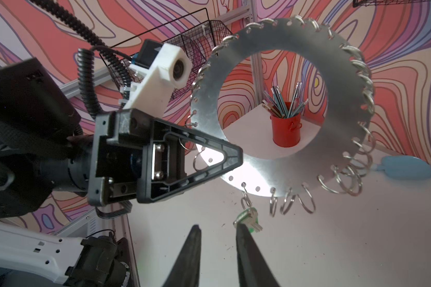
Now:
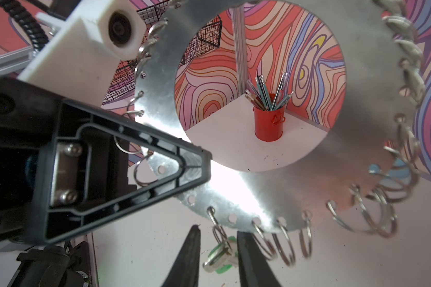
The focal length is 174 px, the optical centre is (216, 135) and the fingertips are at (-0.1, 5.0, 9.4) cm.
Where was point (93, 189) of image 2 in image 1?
[170, 172]
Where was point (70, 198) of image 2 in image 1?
[161, 176]
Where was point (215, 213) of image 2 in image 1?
[246, 186]
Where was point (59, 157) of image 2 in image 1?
[155, 152]
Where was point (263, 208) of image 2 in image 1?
[277, 182]
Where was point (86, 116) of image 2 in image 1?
[166, 128]
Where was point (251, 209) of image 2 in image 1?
[269, 183]
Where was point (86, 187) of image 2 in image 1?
[168, 170]
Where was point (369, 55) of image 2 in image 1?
[344, 83]
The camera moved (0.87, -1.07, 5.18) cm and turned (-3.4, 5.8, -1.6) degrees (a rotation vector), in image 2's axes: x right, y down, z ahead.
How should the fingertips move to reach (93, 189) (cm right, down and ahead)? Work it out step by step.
Match in image 1: (170, 172)
Lens distortion: small
With the camera's turn undone = (170, 172) rotated by (3.4, -5.8, 1.6) degrees = (150, 161)
Disparity in x = 150 − 93 = 57 px
Pixels from centre = 150 − 216 = -66 px
Depth = (focal length × move right − pixels from centre × move ahead) / disparity = (174 × 0.87 − (-66) × 5.18) / 57 = (151.38 − (-341.88)) / 57 = 493.26 / 57 = 8.7 cm
Right of the camera ≈ -6.1 cm
Down from the camera ≈ 2.5 cm
Offset = (right, down, depth) − fingertips = (-6.1, 2.5, 8.7) − (-0.1, 5.0, 9.4) = (-6.0, -2.5, -0.7) cm
Is that point where the fingertips would close? no
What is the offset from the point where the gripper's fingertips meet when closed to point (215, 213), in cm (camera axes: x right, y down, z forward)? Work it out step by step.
Match in image 1: (246, 186)
Lens distortion: small
With the camera's turn undone = (246, 186) rotated by (3.4, -5.8, 1.6) degrees = (227, 175)
Disparity in y = 175 − 213 = -38 px
Pixels from centre = 175 − 135 = 40 px
Depth = (focal length × move down − pixels from centre × move ahead) / disparity = (174 × (-1.07) − 40 × 5.18) / (-38) = (-186.18 − 207.2) / (-38) = -393.38 / (-38) = 10.4 cm
Right of the camera ≈ 0.0 cm
Down from the camera ≈ 4.4 cm
Offset = (right, down, depth) − fingertips = (0.0, 4.4, 10.4) − (-0.1, 5.0, 9.4) = (0.1, -0.6, 1.0) cm
Is that point where the fingertips would close? maybe
